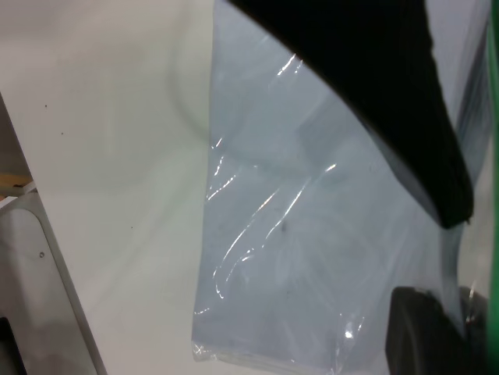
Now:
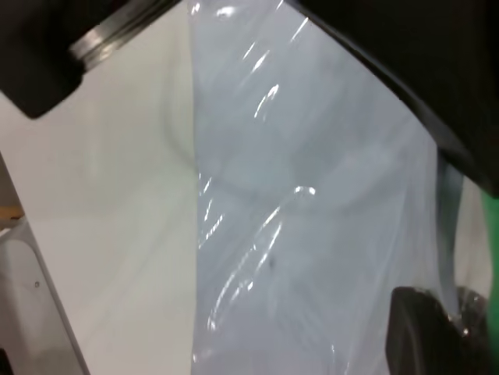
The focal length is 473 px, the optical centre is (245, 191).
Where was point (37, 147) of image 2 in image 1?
[49, 118]
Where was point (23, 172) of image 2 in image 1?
[35, 144]
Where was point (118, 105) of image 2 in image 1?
[137, 79]
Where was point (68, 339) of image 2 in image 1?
[71, 312]
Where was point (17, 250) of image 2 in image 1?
[23, 220]
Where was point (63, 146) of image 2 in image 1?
[77, 119]
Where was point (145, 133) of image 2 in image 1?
[164, 110]
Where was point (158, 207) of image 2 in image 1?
[175, 189]
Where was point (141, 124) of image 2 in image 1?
[160, 101]
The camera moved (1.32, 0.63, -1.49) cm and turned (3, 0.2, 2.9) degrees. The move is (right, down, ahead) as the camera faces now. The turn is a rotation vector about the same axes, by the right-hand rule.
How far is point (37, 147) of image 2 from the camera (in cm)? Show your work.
Match in image 1: (49, 118)
Lens distortion: small
With the camera's turn undone = (49, 118) rotated by (-3, -0.2, -2.9) degrees = (45, 153)
Disparity in x = 45 - 37 = 8 px, too small to triangulate
Estimated depth ≈ 36.9 cm
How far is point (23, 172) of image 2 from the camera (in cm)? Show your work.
Match in image 1: (35, 144)
Lens distortion: small
With the camera's turn undone = (35, 144) rotated by (-3, -0.2, -2.9) degrees = (32, 180)
Disparity in x = 32 - 23 = 9 px, too small to triangulate
Estimated depth ≈ 37.1 cm
